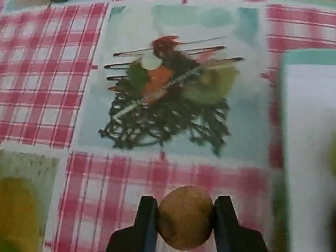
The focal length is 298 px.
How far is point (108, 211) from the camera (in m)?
0.167
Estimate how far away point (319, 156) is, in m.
0.163
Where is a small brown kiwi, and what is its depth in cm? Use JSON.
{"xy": [185, 218], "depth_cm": 11.2}
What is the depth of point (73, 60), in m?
0.210
